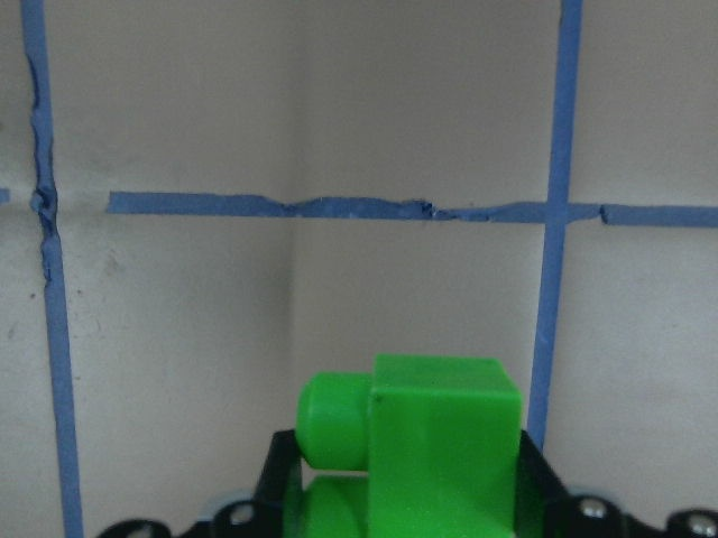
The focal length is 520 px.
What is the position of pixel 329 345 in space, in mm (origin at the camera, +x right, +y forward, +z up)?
(-16, 257, -38)

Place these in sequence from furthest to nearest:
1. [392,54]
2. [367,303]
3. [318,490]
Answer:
[367,303] > [392,54] > [318,490]

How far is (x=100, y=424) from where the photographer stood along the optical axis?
0.863 feet

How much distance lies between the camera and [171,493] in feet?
0.888

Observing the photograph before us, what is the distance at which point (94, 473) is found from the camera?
0.268 metres

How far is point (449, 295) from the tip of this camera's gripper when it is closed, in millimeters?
108

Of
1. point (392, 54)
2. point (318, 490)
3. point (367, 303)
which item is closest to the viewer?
point (318, 490)

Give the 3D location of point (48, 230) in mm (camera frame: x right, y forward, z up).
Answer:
(-147, 245, 18)

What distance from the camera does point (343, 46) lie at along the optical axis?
0.232 meters

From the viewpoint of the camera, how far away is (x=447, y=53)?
23.4 cm

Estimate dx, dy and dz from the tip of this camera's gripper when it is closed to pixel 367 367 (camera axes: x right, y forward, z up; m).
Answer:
(-0.009, 0.099, 0.009)

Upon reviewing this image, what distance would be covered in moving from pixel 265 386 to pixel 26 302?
12.2cm

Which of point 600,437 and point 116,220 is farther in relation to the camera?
point 600,437

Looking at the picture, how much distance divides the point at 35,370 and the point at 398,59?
0.756 ft

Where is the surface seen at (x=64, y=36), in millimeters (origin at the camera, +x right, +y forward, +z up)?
(-131, 229, 103)

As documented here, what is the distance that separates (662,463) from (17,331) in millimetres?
334

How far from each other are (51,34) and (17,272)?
0.111m

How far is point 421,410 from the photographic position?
12.7 centimetres

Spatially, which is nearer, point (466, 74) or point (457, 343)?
point (466, 74)

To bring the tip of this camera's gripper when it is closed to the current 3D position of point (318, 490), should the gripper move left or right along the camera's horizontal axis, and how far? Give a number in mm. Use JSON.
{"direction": "left", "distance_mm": 24}

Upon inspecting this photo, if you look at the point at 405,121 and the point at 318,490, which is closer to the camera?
the point at 318,490

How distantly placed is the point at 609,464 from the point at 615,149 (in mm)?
161

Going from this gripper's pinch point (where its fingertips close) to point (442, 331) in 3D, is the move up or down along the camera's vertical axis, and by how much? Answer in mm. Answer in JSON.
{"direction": "up", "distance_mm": 27}

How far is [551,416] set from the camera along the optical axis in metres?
0.266

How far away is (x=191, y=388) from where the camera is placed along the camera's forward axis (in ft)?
0.853

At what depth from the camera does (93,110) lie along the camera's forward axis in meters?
0.235
